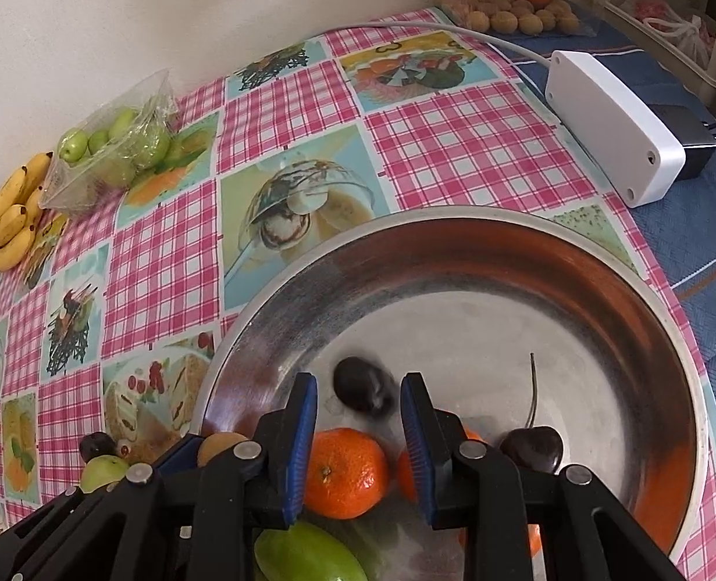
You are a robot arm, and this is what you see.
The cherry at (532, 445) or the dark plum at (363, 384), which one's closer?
the cherry
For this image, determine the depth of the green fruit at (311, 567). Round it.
0.11 meters
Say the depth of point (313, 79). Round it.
0.30 meters
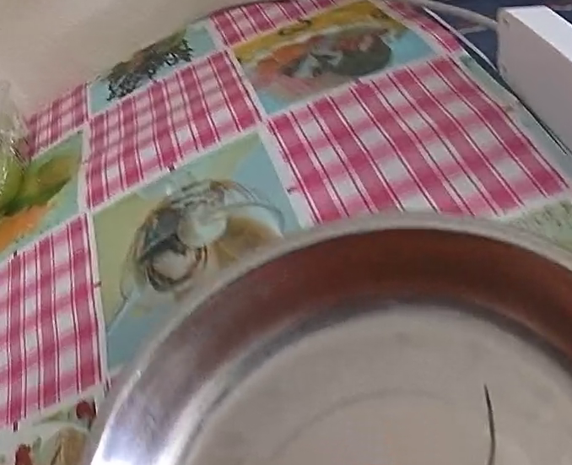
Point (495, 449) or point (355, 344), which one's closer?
point (495, 449)
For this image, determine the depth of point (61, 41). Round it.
0.43 meters
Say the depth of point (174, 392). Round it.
0.20 meters
